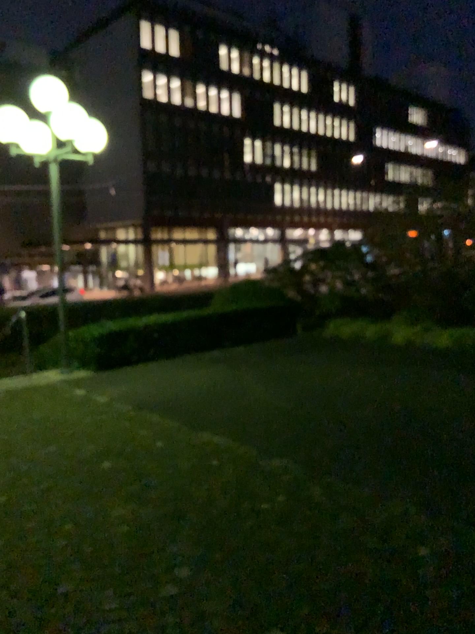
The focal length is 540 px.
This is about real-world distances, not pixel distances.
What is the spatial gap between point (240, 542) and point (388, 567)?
79 cm

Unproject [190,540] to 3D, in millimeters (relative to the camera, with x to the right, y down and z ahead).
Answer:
(-258, 1289, 3016)

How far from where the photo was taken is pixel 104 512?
3.37 metres

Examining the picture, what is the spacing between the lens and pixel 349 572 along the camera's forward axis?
8.73 feet

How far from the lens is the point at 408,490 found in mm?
3592

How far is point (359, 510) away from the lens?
331 centimetres

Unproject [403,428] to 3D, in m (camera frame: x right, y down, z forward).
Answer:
(1.50, 1.06, 4.82)

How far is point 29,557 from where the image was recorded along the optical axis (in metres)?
2.89

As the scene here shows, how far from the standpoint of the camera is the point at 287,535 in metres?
3.05

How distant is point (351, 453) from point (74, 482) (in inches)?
83.7

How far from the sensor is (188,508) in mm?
3422

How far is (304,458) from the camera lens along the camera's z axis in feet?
13.8

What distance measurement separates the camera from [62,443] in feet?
15.5

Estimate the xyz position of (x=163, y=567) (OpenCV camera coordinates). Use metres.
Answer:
(-0.37, 1.32, 2.75)
